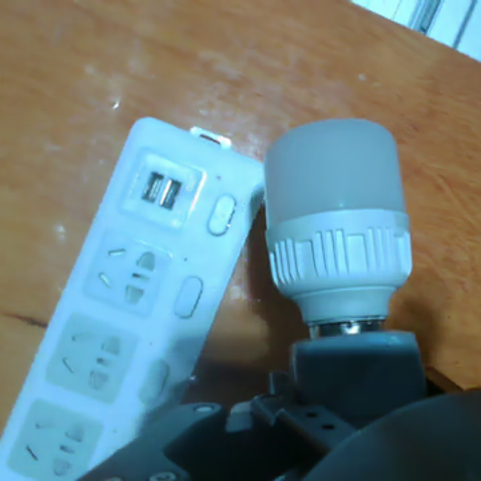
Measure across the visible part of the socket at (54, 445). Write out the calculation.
Real size ≈ 3.4 cm
Edge pixels: (20, 432), (90, 460)
Apparent size = √((90 − 20)² + (460 − 432)²) = 75 px
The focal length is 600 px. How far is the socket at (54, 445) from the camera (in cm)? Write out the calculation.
Depth = focal length × real size ÷ apparent size = 600 × 3.4 ÷ 75 = 27.2 cm
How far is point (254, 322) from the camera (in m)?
0.32
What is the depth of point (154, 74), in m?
0.32
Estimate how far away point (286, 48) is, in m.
0.32
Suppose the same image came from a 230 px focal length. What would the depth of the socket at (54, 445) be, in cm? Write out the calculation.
Depth = focal length × real size ÷ apparent size = 230 × 3.4 ÷ 75 = 10.4 cm
